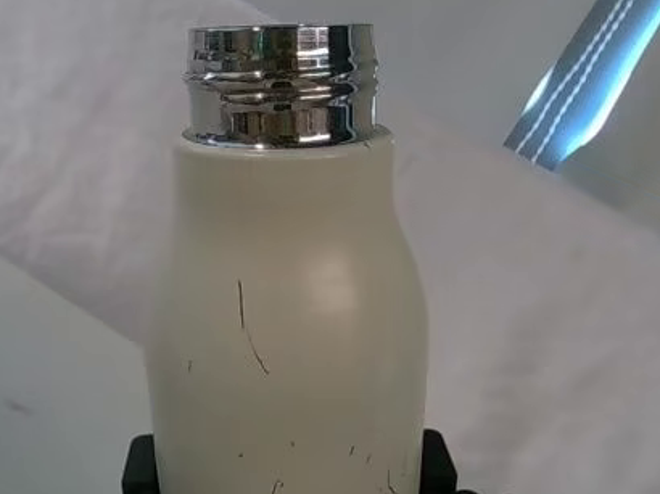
Query: Distance between the point at (523, 477) and the point at (242, 378) please
Report lengths in mm. Answer in a sentence.
Result: The point at (523, 477) and the point at (242, 378) are 538 mm apart.
Query: Depth comparison between the point at (242, 378) and the point at (646, 127): which is farther? Answer in a sentence.
Result: Between the point at (242, 378) and the point at (646, 127), the one lying at greater depth is the point at (646, 127).
Query: How far from the camera would you say the point at (482, 203) is in mm? Answer in a sentence.
Result: The range from the camera to the point at (482, 203) is 568 mm.
Query: How much distance separates the camera from the point at (585, 234) in mm? Answer in a sentence.
Result: The scene depth at the point at (585, 234) is 565 mm.
Query: Determine the distance from the point at (482, 203) to the point at (585, 234). Report lengths in mm. Answer in a sentence.
Result: A straight line from the point at (482, 203) to the point at (585, 234) would be 89 mm long.
